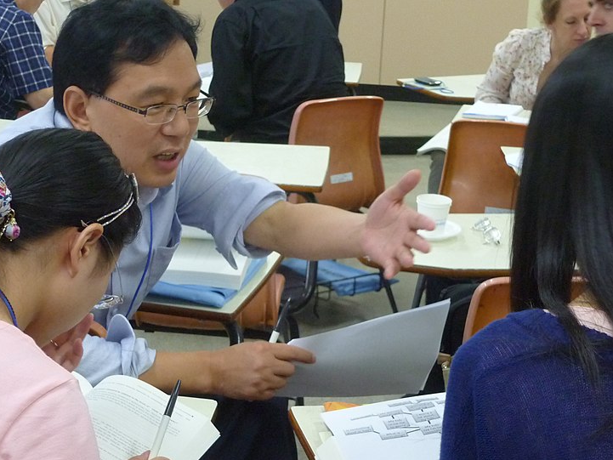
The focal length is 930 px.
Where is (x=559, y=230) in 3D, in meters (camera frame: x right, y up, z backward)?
(0.25, 0.00, -0.91)

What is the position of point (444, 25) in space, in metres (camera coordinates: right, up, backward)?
(1.18, 1.75, -7.96)

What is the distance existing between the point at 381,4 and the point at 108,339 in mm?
6691

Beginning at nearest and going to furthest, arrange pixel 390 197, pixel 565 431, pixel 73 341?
pixel 565 431 < pixel 73 341 < pixel 390 197

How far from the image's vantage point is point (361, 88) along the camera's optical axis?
8.21 metres

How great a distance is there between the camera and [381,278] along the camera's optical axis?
12.2 ft

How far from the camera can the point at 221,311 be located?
2.22m

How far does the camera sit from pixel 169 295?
226 cm

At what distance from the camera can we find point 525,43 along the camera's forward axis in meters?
4.19

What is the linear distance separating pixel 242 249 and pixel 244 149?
1.14 meters

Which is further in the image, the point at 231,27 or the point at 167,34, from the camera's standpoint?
the point at 231,27

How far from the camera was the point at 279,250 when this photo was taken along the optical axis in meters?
2.07

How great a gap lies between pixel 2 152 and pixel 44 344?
0.30m

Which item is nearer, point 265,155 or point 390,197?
point 390,197

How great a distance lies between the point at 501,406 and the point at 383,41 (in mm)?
7462

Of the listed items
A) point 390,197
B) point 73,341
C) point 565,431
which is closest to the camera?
point 565,431

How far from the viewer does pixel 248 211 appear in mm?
2037

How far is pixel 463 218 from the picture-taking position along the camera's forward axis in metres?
2.75

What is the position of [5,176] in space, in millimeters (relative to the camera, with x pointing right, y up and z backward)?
(-376, 67, -1159)

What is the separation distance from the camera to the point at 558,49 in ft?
13.2

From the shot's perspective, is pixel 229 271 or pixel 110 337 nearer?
pixel 110 337

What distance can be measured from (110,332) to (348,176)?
6.93ft

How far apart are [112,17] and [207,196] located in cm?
48
